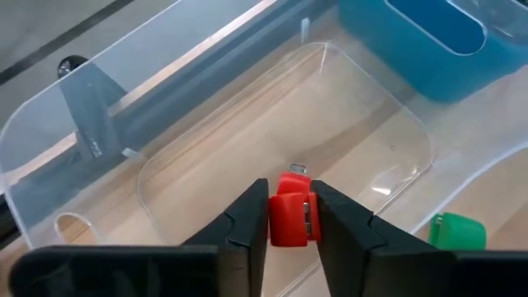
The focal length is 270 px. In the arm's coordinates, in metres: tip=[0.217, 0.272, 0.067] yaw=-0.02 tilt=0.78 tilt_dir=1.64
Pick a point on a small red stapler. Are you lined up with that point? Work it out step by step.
Small red stapler: pixel (290, 218)
Spot straight below the gripper: (290, 197)
Error right in the picture ≈ -0.001 m
Error up in the picture ≈ -0.012 m
Picture right, in the arm's axes = (cos(yaw), sin(yaw)) = (cos(-0.02), sin(-0.02)) = (1.000, -0.020)
Picture up, in the arm's axes = (-sin(yaw), cos(yaw)) = (0.020, 1.000)
Move = error right × picture right + error up × picture up = -0.001 × (1.000, -0.020) + (-0.012) × (0.020, 1.000) = (-0.001, -0.012) m
Target = tip + move = (0.217, 0.272) + (-0.001, -0.012) = (0.216, 0.260) m
Length of the move = √((-0.001)² + (-0.012)²) = 0.012 m
Lined up (within 0.02 m)? 0.012 < 0.02, so yes
